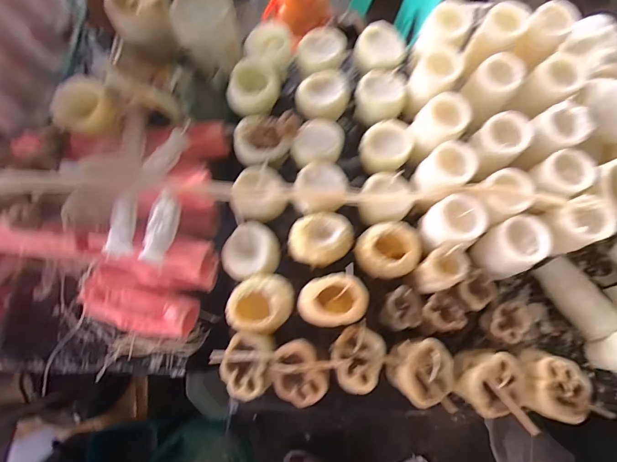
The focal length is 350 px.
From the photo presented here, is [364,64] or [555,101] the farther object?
[364,64]

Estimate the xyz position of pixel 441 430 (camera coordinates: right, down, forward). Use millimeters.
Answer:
(399, 598, 1034)

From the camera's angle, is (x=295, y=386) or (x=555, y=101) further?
(x=555, y=101)

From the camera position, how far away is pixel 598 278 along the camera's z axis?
50.9cm

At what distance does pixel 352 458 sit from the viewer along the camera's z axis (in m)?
1.010

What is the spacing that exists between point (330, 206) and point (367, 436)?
875mm

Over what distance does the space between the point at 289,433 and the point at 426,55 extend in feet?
3.372

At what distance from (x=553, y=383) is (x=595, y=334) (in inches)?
4.72

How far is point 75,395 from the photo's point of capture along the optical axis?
2.620 ft

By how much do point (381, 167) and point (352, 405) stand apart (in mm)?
840

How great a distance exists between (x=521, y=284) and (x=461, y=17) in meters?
0.395

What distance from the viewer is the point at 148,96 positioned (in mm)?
520

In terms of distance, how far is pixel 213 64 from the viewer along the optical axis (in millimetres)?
522

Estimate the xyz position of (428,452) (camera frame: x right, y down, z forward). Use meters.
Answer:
(0.356, 0.657, 1.025)

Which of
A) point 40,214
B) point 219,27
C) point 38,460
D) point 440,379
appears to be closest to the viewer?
point 440,379

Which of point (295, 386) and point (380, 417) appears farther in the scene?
point (380, 417)

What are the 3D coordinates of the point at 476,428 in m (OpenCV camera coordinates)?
(0.508, 0.598, 1.044)

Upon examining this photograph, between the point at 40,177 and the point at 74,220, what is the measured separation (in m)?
0.091

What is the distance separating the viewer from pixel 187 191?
0.465 m

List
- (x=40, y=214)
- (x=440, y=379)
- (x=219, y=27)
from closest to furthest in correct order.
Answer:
1. (x=440, y=379)
2. (x=40, y=214)
3. (x=219, y=27)

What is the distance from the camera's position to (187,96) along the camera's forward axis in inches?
22.47

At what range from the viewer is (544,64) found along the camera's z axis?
479 millimetres

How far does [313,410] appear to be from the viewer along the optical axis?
1.056 meters
